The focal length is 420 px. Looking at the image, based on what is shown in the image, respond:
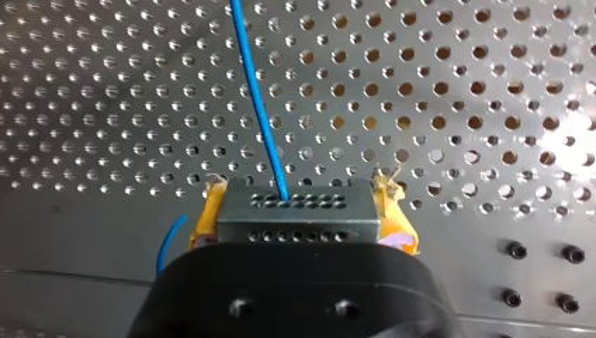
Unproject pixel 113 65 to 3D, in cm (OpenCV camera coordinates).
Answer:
(-14.1, -8.7, 32.1)

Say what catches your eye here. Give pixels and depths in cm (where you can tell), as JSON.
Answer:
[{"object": "dark grey connector", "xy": [294, 214], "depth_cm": 10.8}, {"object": "blue cable", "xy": [257, 106]}]

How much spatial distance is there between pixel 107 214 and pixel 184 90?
118 millimetres

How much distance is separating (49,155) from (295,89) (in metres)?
0.21

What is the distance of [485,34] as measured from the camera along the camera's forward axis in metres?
0.26

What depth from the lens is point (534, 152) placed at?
0.26m

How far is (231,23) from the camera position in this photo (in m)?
0.29

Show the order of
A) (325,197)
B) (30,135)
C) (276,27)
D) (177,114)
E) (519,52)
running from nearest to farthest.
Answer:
1. (325,197)
2. (519,52)
3. (276,27)
4. (177,114)
5. (30,135)

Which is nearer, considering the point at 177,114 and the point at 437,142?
the point at 437,142

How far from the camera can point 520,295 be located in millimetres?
271

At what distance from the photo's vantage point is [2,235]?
363 mm

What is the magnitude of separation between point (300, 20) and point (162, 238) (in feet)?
0.62

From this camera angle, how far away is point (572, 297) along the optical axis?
0.26 meters

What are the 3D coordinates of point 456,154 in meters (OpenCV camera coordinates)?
(0.099, -0.017, 0.269)

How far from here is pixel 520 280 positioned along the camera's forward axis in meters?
0.27

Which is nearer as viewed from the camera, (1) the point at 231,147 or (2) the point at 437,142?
(2) the point at 437,142

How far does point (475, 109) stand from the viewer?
0.861ft

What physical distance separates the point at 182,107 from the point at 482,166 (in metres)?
0.21
